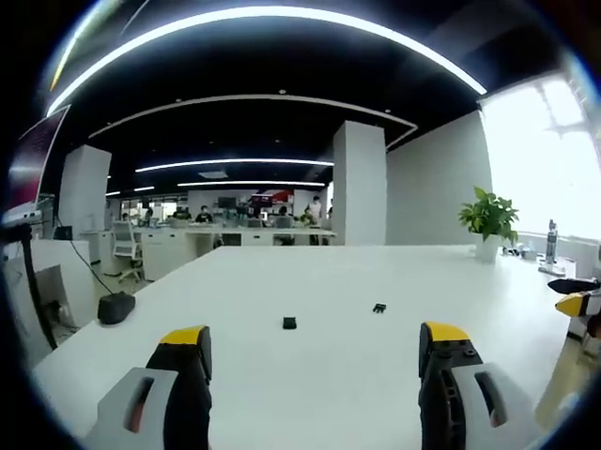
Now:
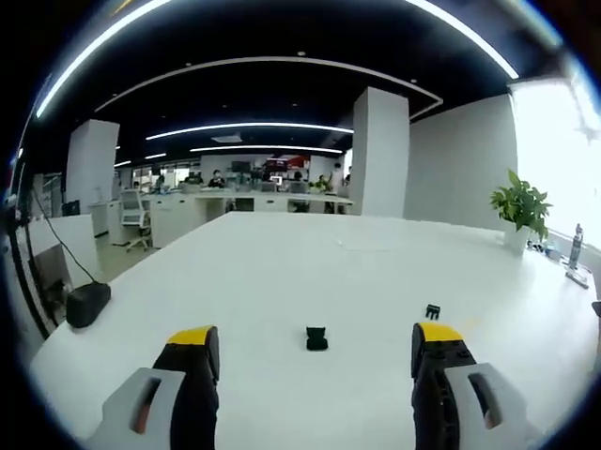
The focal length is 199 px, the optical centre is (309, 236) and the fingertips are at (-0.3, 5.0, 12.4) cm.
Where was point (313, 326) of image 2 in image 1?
[289, 318]
